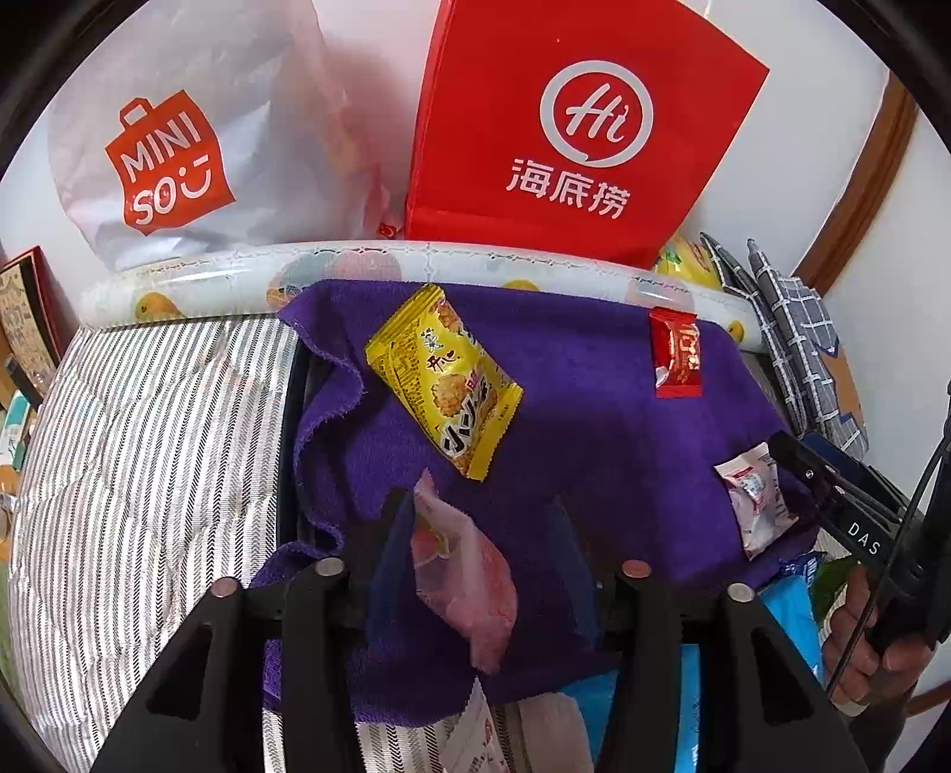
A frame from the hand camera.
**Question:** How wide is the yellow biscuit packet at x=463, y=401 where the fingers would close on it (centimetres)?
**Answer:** around 4.5 centimetres

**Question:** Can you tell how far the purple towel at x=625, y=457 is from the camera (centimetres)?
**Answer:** around 20.8 centimetres

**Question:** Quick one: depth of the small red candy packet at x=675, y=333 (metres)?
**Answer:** around 0.246 metres

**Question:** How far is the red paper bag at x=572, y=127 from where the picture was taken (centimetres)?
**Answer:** around 18.9 centimetres

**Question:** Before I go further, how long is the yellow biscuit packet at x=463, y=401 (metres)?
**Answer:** around 0.082 metres

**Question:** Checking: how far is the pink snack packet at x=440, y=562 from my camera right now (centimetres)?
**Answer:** around 11.6 centimetres

